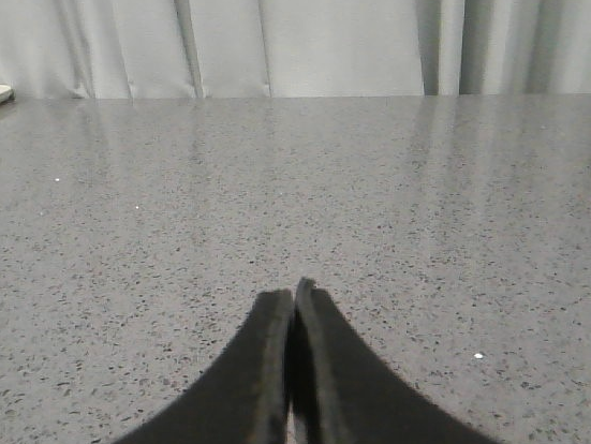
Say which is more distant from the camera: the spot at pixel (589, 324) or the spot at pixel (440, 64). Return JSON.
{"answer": "spot at pixel (440, 64)"}
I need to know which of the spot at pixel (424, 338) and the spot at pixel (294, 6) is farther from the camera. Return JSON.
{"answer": "spot at pixel (294, 6)"}
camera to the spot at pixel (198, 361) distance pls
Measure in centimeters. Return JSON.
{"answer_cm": 23.1}
